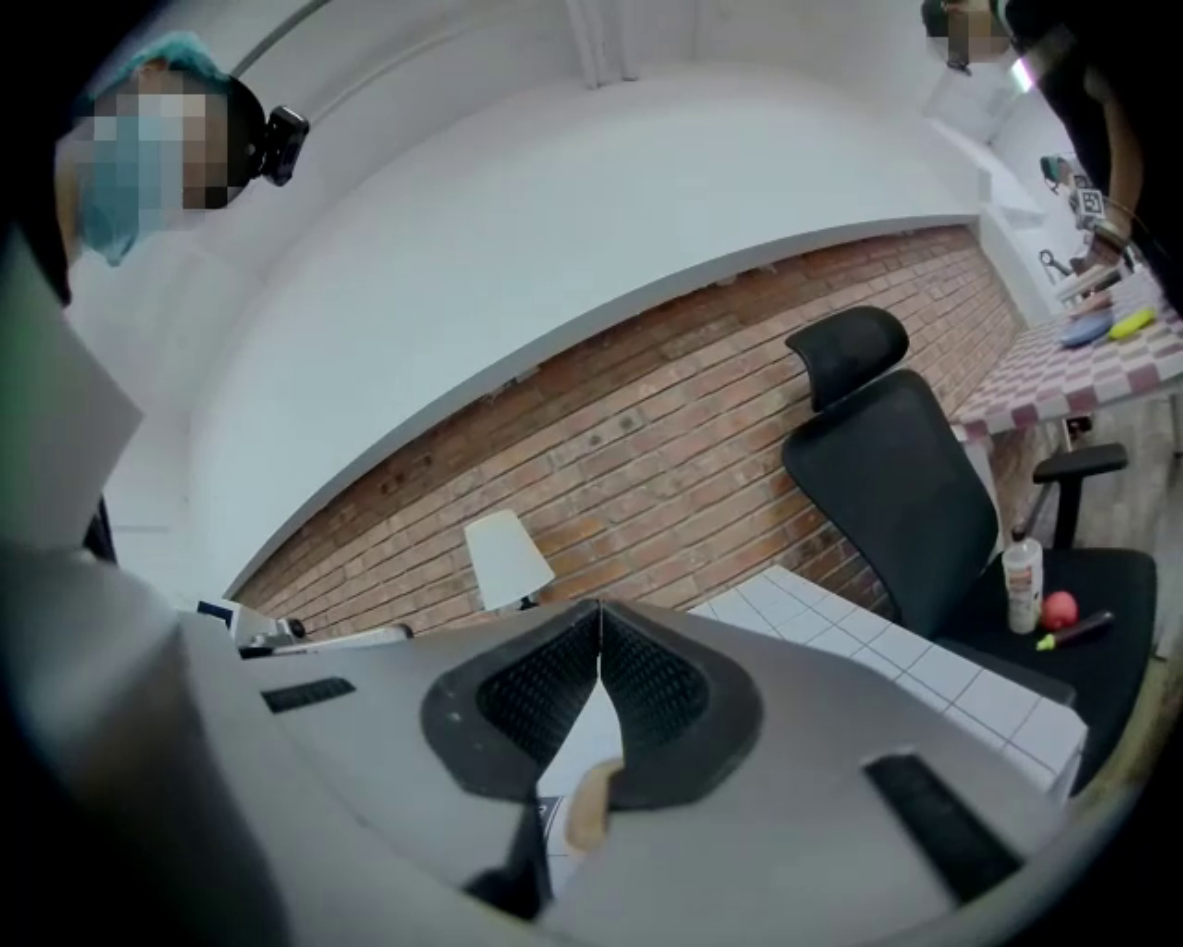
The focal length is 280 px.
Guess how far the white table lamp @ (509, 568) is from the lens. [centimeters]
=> 51.2 centimeters
